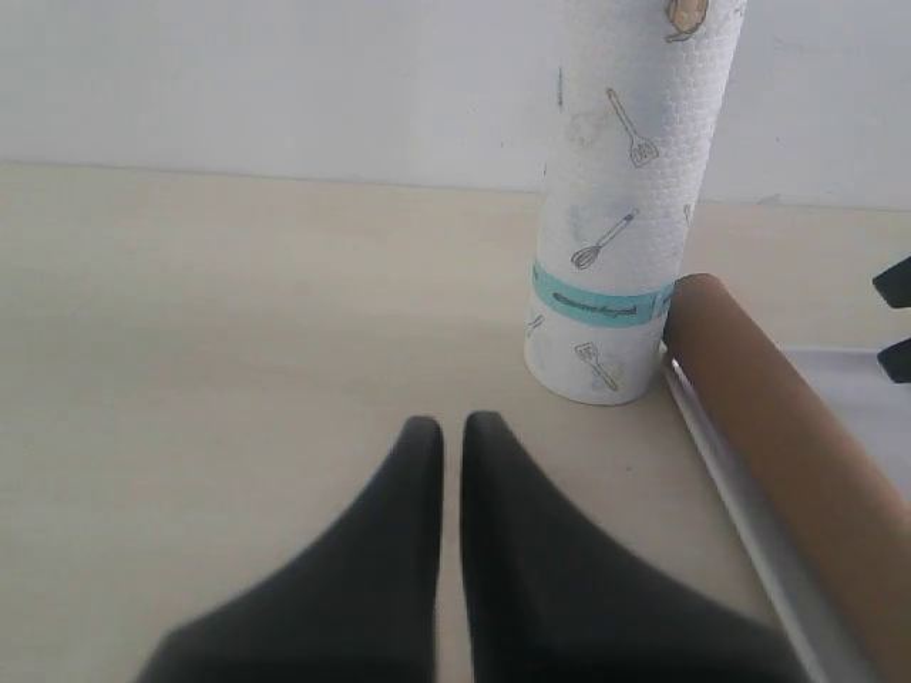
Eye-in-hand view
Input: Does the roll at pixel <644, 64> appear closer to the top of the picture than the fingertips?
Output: Yes.
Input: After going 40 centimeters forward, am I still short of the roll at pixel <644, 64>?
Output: No.
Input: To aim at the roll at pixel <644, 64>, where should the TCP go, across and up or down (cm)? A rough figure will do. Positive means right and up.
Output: [8, 6]
